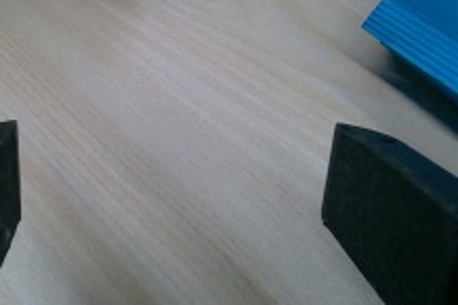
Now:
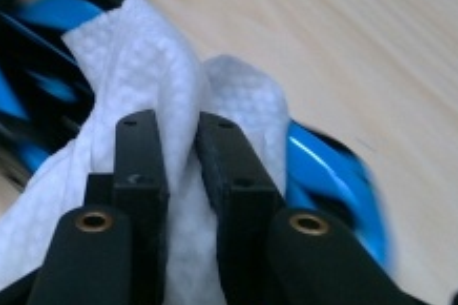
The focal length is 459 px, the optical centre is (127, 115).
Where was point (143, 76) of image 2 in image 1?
out of view
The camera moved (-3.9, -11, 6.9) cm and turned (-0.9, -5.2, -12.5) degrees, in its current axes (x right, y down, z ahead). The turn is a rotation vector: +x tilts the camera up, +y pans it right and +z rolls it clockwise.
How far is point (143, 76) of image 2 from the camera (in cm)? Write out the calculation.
Same point in image 1: out of view, so can't triangulate
Depth by eye ≈ 10.3 cm
